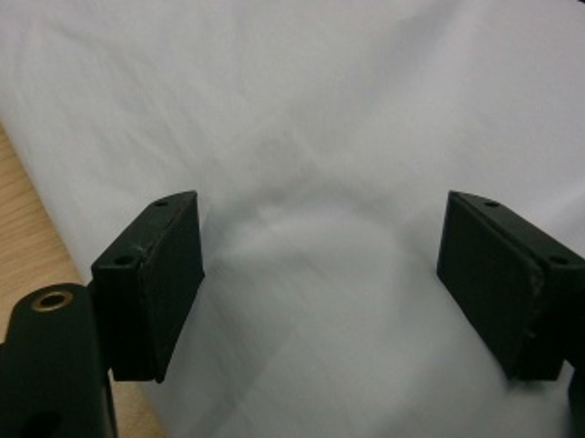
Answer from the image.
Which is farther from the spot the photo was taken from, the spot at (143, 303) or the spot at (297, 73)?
spot at (297, 73)
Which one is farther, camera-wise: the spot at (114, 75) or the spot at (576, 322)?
spot at (114, 75)
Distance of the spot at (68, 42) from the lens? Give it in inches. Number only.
6.3
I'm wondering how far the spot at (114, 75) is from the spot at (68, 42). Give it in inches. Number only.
1.1
